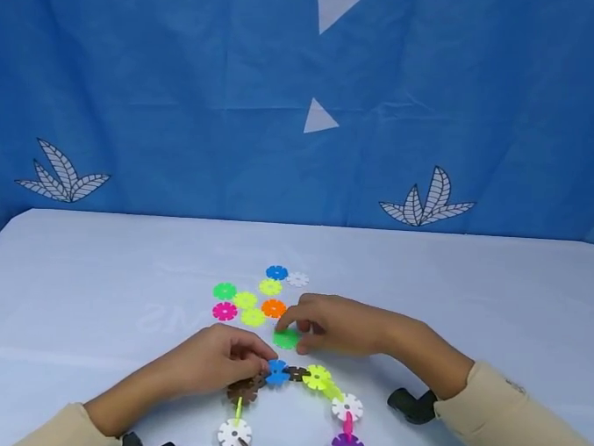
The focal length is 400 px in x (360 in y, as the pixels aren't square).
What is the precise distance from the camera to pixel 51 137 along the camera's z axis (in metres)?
0.575

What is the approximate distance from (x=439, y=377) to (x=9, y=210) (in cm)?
67.6

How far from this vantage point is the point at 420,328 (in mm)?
414

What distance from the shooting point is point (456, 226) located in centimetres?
72.5

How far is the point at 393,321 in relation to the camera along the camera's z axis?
418 mm

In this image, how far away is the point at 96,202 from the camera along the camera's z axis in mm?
656

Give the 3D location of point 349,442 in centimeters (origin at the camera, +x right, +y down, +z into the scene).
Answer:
(5.1, 23.7, 38.5)

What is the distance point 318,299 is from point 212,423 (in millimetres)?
186

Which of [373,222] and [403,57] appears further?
[373,222]

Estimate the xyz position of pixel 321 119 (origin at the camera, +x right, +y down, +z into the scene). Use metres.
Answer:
(0.033, -0.160, 0.586)

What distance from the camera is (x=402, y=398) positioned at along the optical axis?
42.9 centimetres

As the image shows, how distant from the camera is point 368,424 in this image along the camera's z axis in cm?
41.9

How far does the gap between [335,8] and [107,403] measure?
531mm

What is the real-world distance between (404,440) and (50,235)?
57.7 cm

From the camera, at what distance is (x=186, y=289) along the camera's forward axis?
0.540m

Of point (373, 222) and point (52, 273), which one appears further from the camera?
point (373, 222)

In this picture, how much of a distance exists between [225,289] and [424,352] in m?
0.278

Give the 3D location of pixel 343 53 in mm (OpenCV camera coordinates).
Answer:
(57, -236, 535)

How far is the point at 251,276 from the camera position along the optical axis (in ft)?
1.904

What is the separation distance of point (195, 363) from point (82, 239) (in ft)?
1.131

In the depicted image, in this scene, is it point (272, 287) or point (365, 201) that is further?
point (365, 201)
